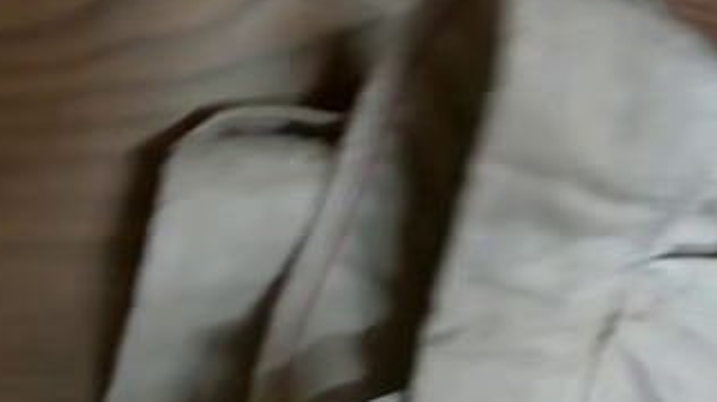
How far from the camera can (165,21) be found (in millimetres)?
194

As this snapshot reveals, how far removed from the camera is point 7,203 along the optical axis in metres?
0.187

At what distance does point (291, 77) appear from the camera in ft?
0.674

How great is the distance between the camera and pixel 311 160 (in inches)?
7.52

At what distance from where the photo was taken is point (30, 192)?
188 millimetres

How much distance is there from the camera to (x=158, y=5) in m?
0.193

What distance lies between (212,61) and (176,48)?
0.034ft

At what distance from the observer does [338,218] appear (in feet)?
0.632

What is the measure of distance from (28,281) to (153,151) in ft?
0.162

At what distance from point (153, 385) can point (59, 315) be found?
3.3 centimetres

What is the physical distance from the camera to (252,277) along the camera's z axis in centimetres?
19.4

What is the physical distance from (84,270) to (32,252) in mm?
14

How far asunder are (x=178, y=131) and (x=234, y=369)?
0.068 m

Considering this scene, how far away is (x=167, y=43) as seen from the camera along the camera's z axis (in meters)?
0.194

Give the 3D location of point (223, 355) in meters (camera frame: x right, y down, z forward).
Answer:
(-0.038, 0.043, 0.199)

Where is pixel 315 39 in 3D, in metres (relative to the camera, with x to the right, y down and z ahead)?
(-0.012, -0.045, 0.206)

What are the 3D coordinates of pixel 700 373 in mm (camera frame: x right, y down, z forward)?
(115, 59, 256)
